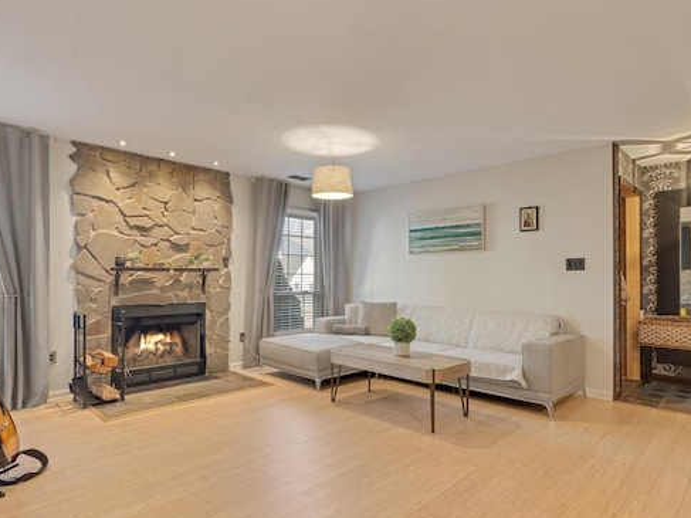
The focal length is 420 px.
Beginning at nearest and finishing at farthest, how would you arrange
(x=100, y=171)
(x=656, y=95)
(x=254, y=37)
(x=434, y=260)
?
(x=254, y=37) → (x=656, y=95) → (x=100, y=171) → (x=434, y=260)

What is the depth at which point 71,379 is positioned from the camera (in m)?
4.29

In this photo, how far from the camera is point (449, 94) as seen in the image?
3.11m

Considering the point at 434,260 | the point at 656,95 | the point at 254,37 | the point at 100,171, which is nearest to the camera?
the point at 254,37

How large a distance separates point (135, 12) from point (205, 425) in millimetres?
2938

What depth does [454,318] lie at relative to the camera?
5086 millimetres

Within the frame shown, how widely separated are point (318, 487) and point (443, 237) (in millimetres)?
3743

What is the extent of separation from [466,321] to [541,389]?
140 centimetres

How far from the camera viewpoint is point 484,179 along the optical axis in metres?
5.16

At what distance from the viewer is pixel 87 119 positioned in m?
3.70

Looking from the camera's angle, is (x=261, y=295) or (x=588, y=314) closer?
(x=588, y=314)

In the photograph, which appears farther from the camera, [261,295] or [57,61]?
[261,295]

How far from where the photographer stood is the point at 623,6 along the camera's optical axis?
2.08m

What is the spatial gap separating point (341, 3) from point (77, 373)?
422cm

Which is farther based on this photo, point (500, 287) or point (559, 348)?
point (500, 287)

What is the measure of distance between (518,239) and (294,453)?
3.41 m

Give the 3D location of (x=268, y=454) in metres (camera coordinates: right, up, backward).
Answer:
(-0.53, -1.36, -2.92)

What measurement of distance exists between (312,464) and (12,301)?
10.2ft

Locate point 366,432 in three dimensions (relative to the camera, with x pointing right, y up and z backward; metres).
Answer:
(0.17, -1.38, -3.33)

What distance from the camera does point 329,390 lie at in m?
4.61

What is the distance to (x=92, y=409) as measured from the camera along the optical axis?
153 inches

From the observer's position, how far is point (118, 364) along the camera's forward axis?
4365 millimetres

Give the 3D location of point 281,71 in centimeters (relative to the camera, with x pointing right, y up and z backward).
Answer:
(-41, 121, -279)
